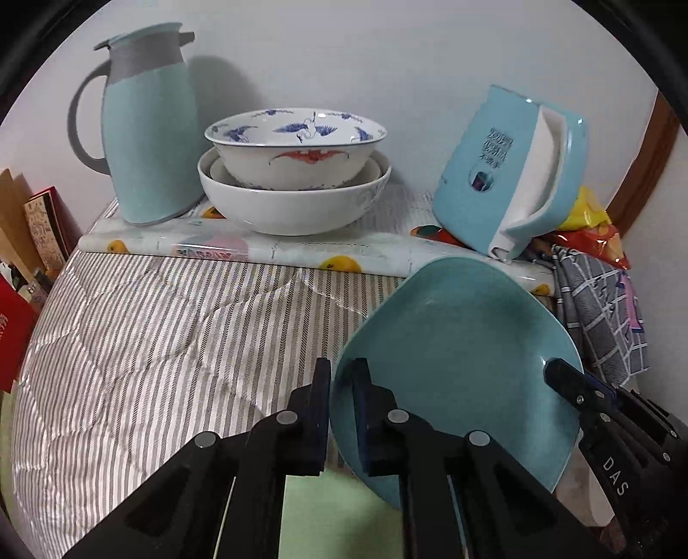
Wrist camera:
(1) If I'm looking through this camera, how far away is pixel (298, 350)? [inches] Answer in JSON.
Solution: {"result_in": 7.8}
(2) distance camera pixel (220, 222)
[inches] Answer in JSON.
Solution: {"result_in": 9.8}
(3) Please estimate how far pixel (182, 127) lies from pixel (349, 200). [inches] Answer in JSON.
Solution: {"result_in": 8.1}
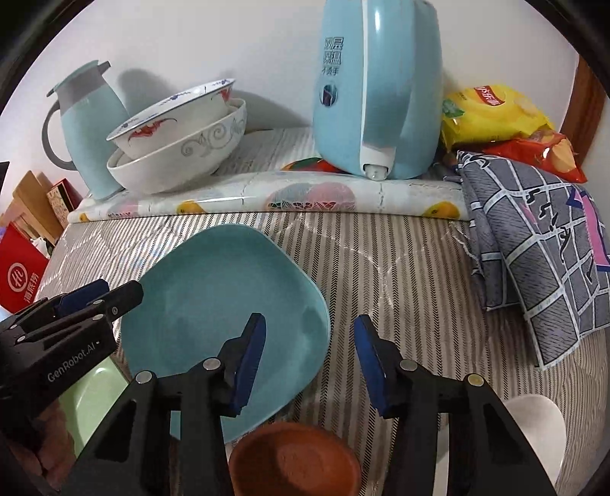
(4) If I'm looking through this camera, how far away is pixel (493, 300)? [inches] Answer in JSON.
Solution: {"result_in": 5.5}
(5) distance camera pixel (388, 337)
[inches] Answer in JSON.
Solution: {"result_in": 5.9}
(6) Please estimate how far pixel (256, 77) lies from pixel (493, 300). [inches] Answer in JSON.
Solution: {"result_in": 15.4}
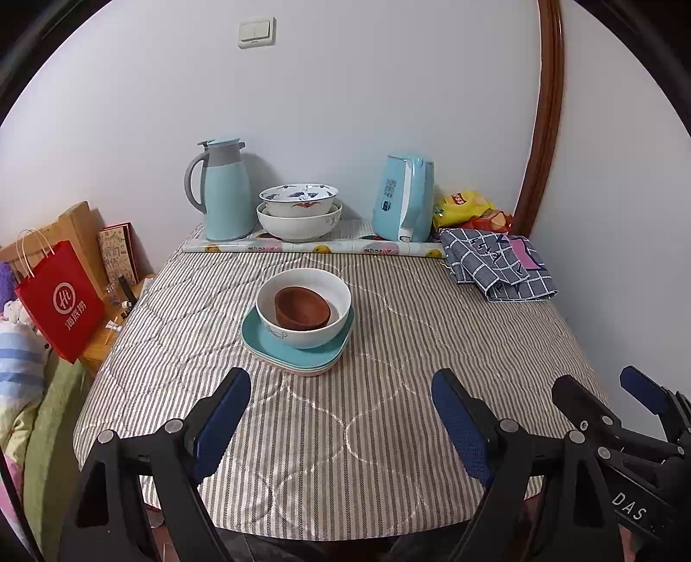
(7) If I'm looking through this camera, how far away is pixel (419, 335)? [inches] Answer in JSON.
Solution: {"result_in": 15.7}
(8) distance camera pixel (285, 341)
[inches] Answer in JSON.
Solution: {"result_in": 12.3}
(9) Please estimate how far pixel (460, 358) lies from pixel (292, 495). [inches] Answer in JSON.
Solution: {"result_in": 11.6}
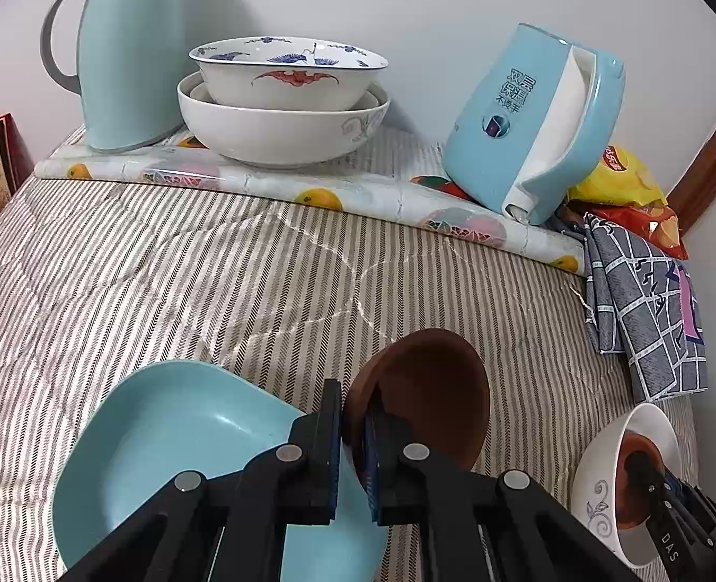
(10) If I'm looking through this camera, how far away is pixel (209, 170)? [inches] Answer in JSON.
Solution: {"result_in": 9.3}
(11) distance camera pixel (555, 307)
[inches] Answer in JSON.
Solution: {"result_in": 10.4}
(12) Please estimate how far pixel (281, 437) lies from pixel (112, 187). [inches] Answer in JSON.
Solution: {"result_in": 10.7}
